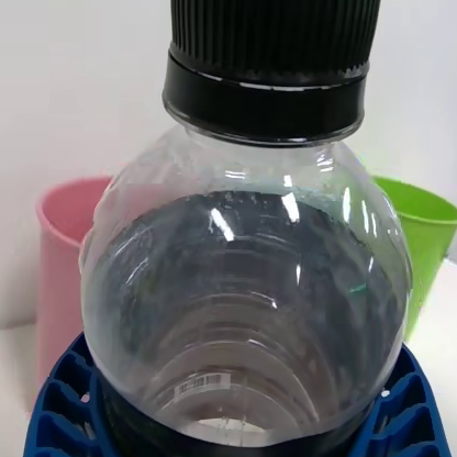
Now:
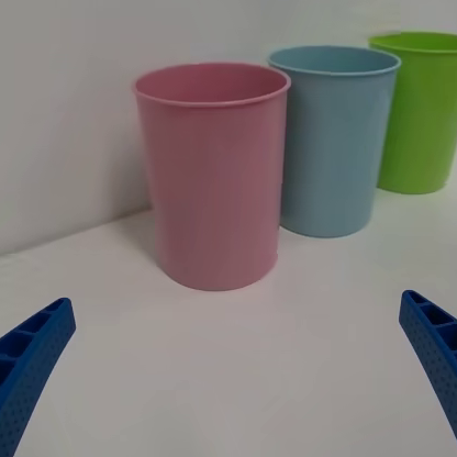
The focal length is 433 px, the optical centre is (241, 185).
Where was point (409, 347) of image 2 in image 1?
out of view
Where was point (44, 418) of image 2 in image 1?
out of view
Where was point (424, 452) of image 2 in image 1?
out of view
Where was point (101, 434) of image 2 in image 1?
out of view
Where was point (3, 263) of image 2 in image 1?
out of view
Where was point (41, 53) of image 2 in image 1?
out of view
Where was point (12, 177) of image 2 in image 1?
out of view
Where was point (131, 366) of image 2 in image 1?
out of view
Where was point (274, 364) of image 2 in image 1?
out of view
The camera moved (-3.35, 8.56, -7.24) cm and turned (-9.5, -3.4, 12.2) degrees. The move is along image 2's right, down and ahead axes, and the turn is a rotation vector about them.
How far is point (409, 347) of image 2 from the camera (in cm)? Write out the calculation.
Same point in image 1: out of view, so can't triangulate
Depth by eye ≈ 41.4 cm
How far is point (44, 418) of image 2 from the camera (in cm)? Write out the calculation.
Same point in image 1: out of view, so can't triangulate
Depth by eye ≈ 36.3 cm
